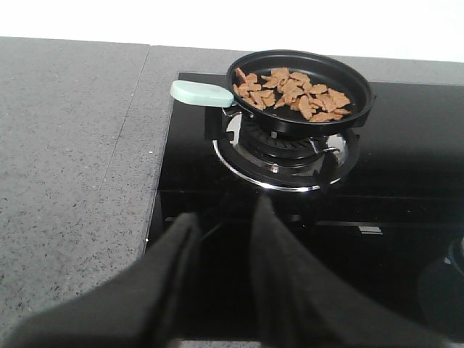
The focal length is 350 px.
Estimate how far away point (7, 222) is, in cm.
34.7
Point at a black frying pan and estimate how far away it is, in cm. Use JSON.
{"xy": [326, 70], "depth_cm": 45.4}
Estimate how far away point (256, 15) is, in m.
0.625
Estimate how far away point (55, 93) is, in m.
0.516
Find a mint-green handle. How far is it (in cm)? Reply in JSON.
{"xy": [193, 93], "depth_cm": 31.0}
